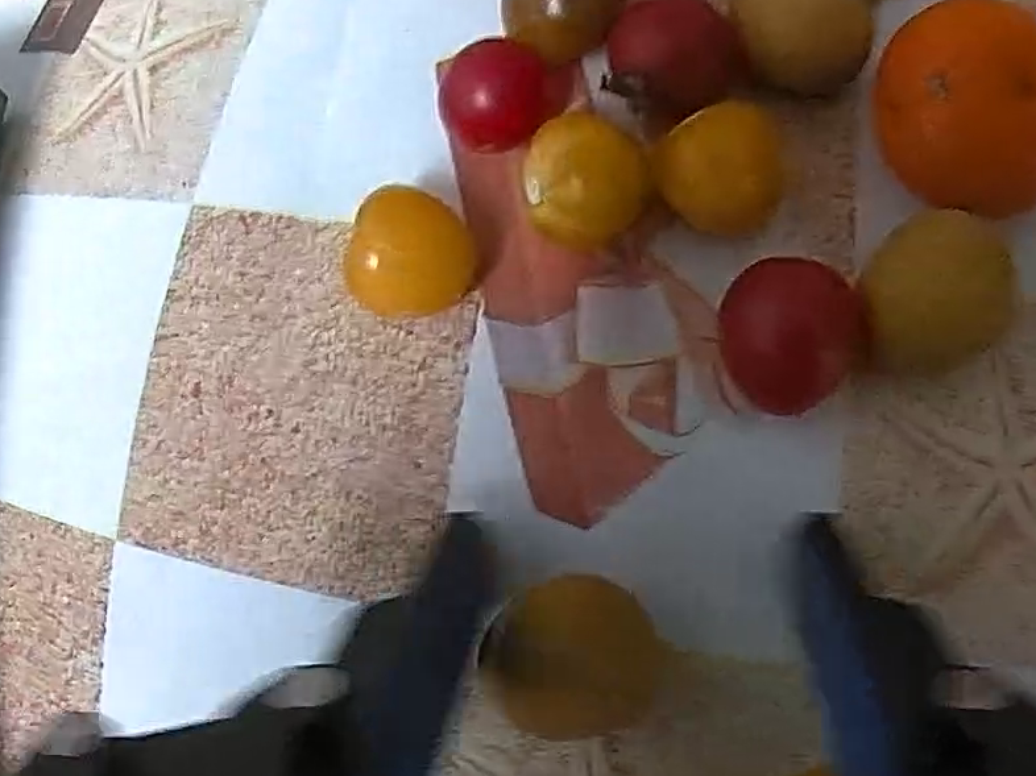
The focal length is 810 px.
Measured across, the yellow tomato at (x=407, y=253) comes to 21 millimetres.
Seen from the camera, the yellow tomato at (x=407, y=253) lies at a depth of 124 millimetres.
